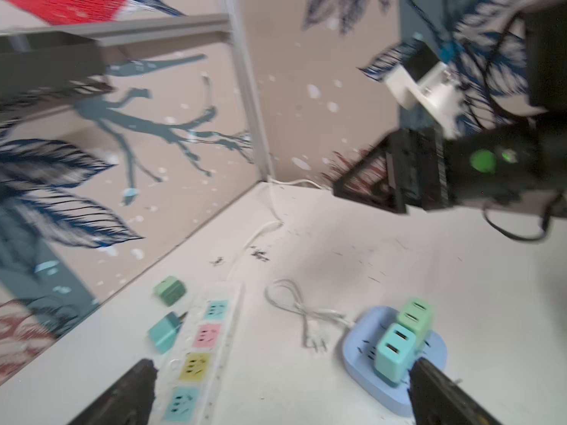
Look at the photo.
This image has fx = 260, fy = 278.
Fingertips to the teal plug located at column 164, row 332, what's the distance? Roughly is fine.
=> roughly 362mm
